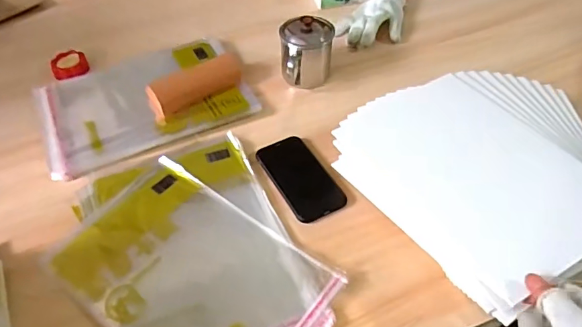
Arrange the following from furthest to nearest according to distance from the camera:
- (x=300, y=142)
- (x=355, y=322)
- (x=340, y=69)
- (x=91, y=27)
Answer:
(x=91, y=27) → (x=340, y=69) → (x=300, y=142) → (x=355, y=322)

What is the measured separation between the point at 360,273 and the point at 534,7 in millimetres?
682

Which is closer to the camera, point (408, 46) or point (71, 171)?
point (71, 171)

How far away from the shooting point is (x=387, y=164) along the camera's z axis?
65.8cm

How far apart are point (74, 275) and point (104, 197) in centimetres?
12.0

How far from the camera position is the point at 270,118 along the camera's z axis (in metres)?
0.778

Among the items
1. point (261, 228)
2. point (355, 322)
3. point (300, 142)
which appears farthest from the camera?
point (300, 142)

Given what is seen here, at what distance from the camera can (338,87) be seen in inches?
33.01

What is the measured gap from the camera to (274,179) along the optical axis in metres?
0.687

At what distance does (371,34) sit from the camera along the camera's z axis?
2.847 feet

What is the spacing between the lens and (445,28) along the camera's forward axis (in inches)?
35.84

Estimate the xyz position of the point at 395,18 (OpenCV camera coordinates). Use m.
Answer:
(0.192, -0.268, 0.896)

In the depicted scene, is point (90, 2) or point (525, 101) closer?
point (525, 101)

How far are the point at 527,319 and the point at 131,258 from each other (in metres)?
0.449

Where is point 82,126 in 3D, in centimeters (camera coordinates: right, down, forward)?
(-33.9, -6.1, 75.1)

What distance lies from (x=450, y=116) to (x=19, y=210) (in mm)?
628

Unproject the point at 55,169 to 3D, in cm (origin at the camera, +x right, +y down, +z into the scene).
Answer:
(-35.7, 0.9, 69.6)

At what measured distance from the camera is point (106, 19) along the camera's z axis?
0.972 meters

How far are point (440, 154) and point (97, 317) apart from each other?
0.474 m

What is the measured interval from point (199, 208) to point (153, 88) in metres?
0.228

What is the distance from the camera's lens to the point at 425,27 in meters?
0.913

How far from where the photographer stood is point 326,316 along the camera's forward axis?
54.9 centimetres

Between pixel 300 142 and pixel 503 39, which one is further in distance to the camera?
pixel 503 39
